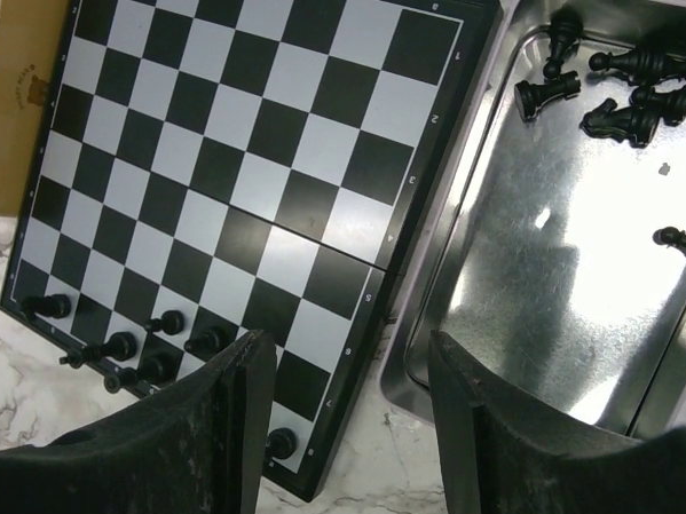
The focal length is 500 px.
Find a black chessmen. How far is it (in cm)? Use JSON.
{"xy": [629, 123], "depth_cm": 21.8}
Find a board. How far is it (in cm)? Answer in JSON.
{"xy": [251, 125], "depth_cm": 28.3}
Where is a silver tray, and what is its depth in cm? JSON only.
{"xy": [577, 306], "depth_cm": 23.9}
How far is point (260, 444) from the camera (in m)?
0.127
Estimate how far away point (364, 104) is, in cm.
25.9
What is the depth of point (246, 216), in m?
0.287
